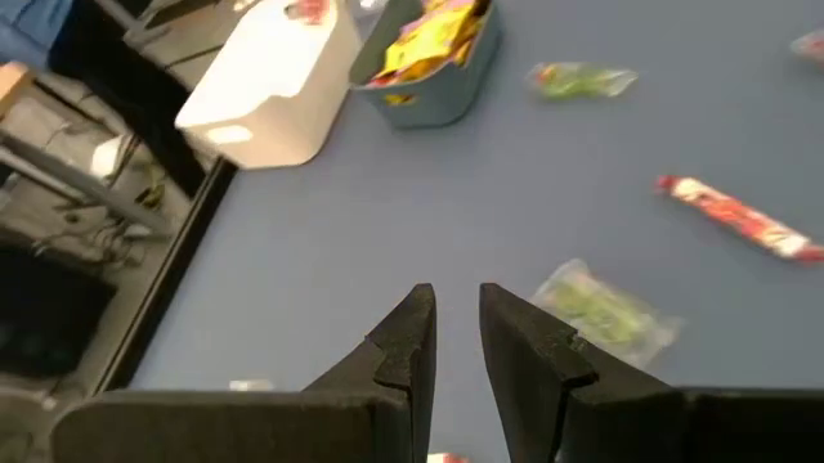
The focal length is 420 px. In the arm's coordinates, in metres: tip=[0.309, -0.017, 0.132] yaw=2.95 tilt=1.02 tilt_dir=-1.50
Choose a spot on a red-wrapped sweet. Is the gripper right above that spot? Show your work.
Red-wrapped sweet: pixel (765, 230)
Spot straight below the gripper: (541, 416)
Offset right in the picture ≈ 0.124 m
Offset up in the picture ≈ 0.071 m
Picture right, in the arm's axes = (cos(yaw), sin(yaw)) = (cos(2.95), sin(2.95)) = (-0.982, 0.190)
Picture up, in the arm's axes = (-sin(yaw), cos(yaw)) = (-0.190, -0.982)
Move = offset right × picture right + offset up × picture up = 0.124 × (-0.982, 0.190) + 0.071 × (-0.190, -0.982) = (-0.135, -0.046) m
Goal = tip + move = (0.309, -0.017) + (-0.135, -0.046) = (0.174, -0.063) m
Length of the move = √((-0.135)² + (-0.046)²) = 0.143 m
Lined up (within 0.02 m)? 0.143 ≥ 0.02, so no
